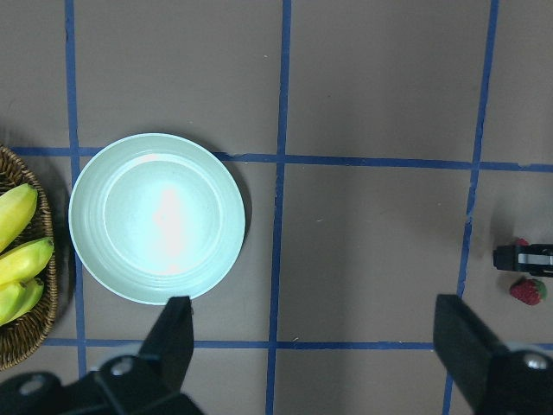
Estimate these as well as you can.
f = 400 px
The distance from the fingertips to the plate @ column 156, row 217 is 0.352 meters.
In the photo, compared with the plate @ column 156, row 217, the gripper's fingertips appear lower.
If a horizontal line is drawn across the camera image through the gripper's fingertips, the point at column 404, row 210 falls above it.
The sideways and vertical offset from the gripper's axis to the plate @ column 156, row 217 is 0.167 meters to the left and 0.039 meters down.
